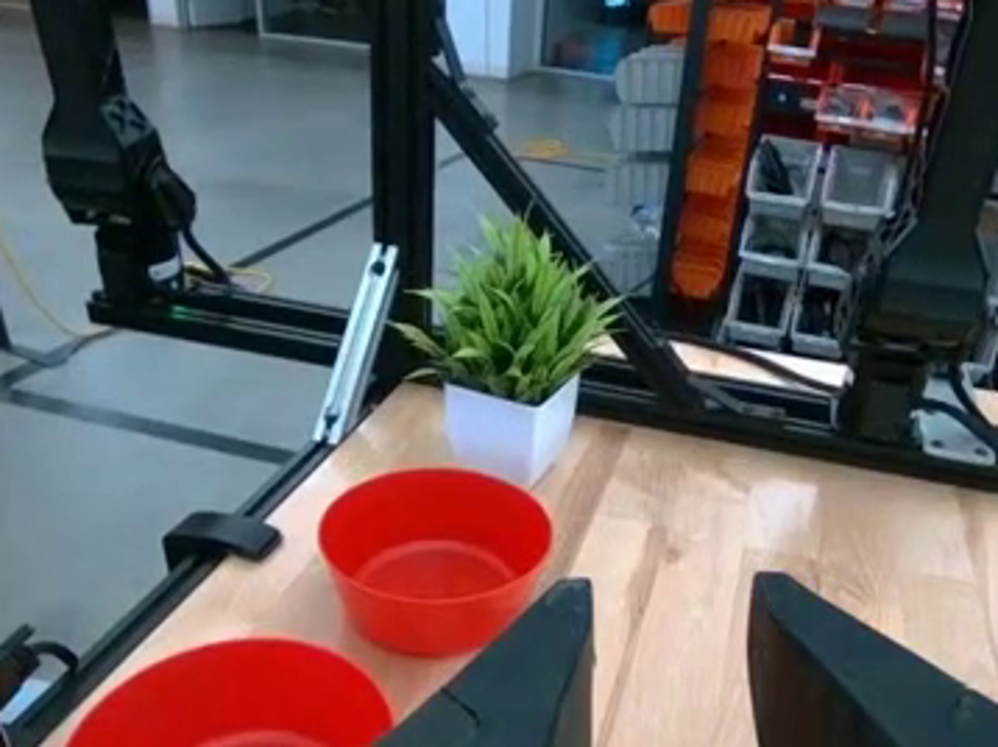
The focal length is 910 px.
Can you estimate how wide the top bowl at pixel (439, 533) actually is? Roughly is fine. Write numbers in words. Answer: Eleven centimetres
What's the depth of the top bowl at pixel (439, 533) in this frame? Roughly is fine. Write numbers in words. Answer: Fifty-two centimetres
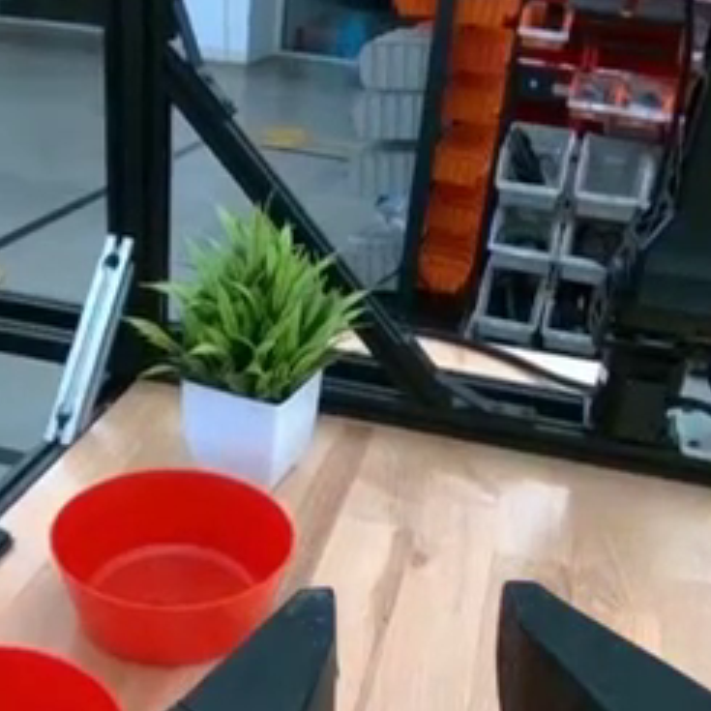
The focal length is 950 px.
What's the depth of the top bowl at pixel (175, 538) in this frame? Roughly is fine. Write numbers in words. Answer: Fifty-two centimetres
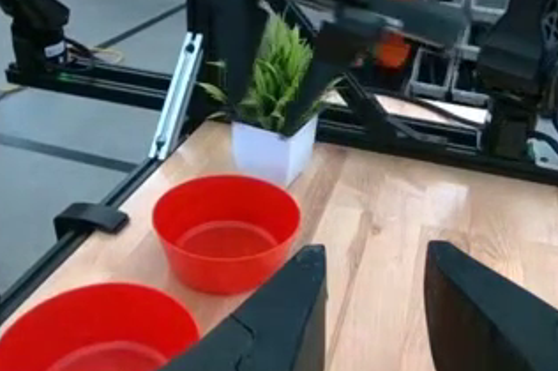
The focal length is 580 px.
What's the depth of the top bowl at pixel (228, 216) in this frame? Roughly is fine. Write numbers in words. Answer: Fifty-two centimetres
